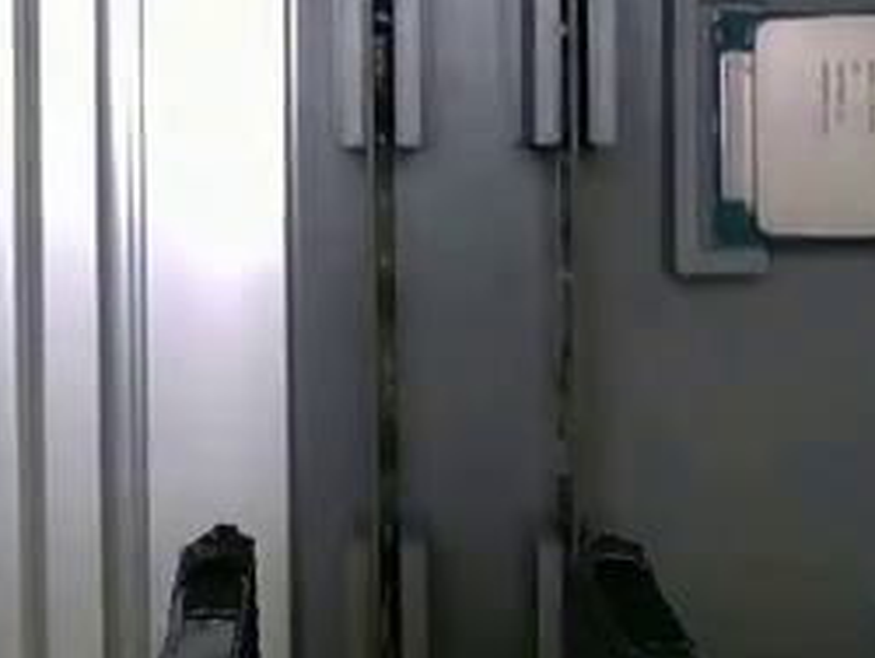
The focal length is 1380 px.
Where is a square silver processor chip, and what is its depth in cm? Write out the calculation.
Location: (845, 110)
Edge pixels: (850, 15), (850, 236)
Size in pixels = 236 - 15 = 221 px
Physical size ≈ 4.2 cm
Distance from the camera = focal length × physical size / size in pixels = 1380 × 4.2 / 221 = 26.2 cm
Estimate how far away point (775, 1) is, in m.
0.27
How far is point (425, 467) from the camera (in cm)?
27.6
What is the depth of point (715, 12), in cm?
26.3
